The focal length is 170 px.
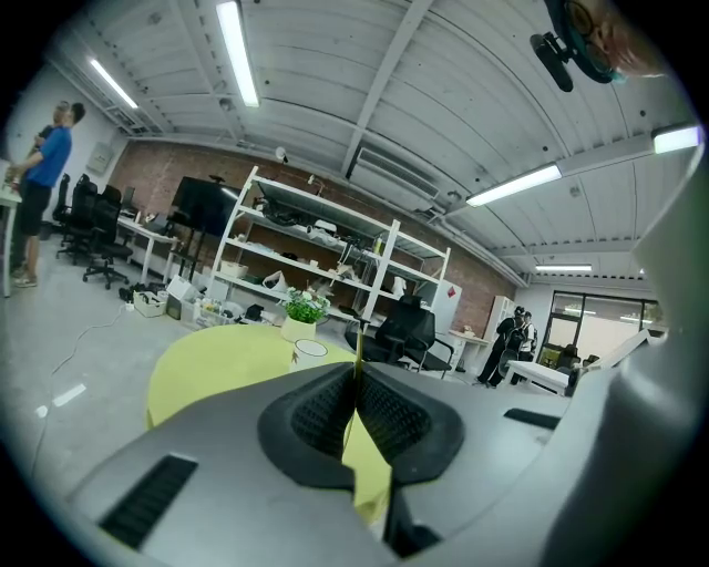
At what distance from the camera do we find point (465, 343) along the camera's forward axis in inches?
132.49

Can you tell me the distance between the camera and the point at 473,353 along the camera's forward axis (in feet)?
10.43

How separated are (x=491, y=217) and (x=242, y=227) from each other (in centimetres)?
455.4

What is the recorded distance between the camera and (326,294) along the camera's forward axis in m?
2.17

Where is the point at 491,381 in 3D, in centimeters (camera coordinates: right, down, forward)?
(274.8, 201.0, 249.4)

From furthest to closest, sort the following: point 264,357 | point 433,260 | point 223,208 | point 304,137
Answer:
point 433,260
point 304,137
point 223,208
point 264,357

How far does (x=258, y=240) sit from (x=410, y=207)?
2784 millimetres

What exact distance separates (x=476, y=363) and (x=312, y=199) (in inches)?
184.38

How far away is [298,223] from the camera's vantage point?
2.00 metres

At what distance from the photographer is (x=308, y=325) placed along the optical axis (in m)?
0.59

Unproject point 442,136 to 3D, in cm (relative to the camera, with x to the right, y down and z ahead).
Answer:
(111.8, -181.6, 157.3)

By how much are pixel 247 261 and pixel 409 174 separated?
2900mm

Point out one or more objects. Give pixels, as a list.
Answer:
- person (50,166)
- thin golden spoon (359,348)

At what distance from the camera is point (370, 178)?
8.243 feet

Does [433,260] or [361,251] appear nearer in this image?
[361,251]

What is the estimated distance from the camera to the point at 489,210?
8.190 feet

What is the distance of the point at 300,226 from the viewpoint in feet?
6.56

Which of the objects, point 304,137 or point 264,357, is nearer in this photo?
point 264,357
